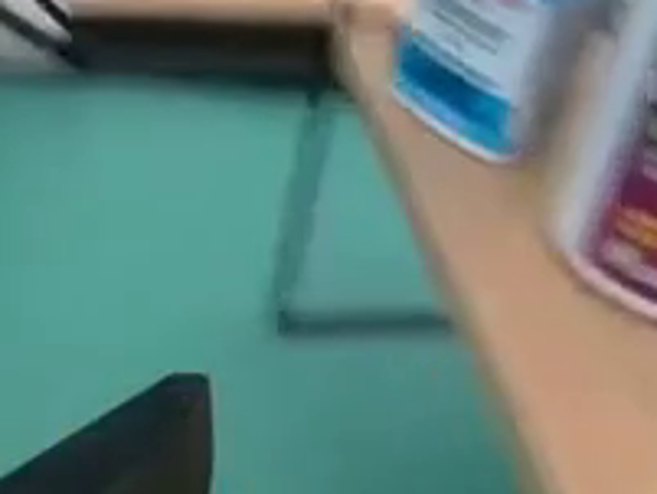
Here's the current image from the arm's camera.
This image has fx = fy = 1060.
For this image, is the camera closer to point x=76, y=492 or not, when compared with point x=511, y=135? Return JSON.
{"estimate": true}

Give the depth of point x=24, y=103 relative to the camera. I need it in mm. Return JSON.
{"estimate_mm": 534}

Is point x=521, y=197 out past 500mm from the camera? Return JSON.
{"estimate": false}

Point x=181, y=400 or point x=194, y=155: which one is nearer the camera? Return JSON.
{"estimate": "point x=181, y=400"}

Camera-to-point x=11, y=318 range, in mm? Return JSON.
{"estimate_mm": 423}

